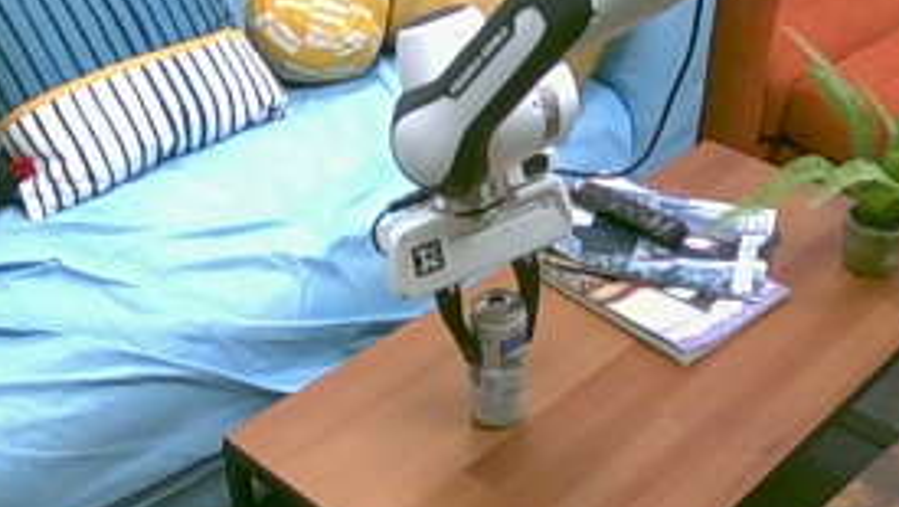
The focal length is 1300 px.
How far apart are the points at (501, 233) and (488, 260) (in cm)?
2.8
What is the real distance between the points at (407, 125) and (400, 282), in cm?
20.3
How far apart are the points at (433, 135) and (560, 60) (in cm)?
13.3
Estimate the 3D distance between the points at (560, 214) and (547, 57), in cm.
33.4
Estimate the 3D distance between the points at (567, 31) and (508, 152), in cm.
16.1
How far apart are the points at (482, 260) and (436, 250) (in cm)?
5.1
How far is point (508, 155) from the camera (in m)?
1.089
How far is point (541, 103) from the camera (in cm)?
110.3
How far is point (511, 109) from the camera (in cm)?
101.3
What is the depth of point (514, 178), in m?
1.226
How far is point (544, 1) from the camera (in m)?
0.947
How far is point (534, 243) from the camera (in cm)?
128.2
